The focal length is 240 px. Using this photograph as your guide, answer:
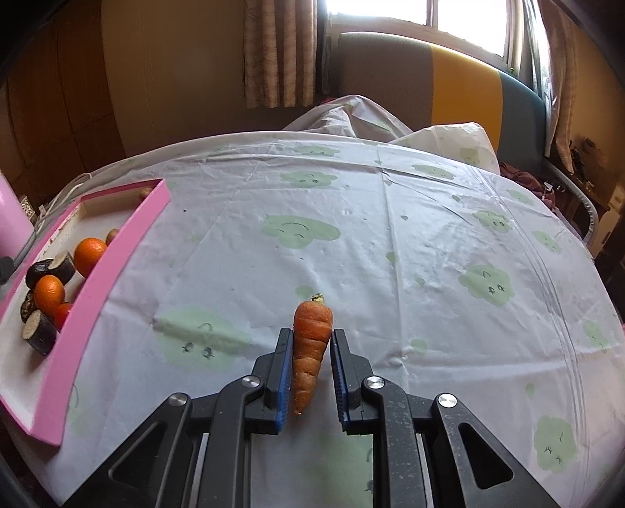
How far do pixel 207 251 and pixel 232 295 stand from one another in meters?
0.058

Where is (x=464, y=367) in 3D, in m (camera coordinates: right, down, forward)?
(0.097, 0.060, 0.121)

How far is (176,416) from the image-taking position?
2.23 inches

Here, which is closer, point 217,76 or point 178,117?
point 217,76

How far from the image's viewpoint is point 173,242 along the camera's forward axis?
0.660 feet

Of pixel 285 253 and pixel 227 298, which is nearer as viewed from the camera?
pixel 227 298

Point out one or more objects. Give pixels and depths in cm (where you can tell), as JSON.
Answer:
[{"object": "tray", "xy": [101, 274]}, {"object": "sofa", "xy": [449, 78]}, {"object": "small carrot", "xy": [310, 343], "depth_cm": 11.2}]

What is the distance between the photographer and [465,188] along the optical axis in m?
0.279

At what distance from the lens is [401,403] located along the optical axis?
0.217 feet

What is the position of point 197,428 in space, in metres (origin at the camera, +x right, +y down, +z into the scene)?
(-0.038, 0.053, 0.062)

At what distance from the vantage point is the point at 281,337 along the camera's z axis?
11.1 centimetres

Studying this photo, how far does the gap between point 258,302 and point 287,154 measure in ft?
0.839

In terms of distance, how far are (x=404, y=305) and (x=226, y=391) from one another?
0.414 ft

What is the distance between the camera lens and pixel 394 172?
0.291 m

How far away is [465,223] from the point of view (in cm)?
22.2

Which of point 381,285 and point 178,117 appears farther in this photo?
point 178,117

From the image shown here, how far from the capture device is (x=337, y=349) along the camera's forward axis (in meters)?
0.102

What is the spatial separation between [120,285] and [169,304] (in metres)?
0.067
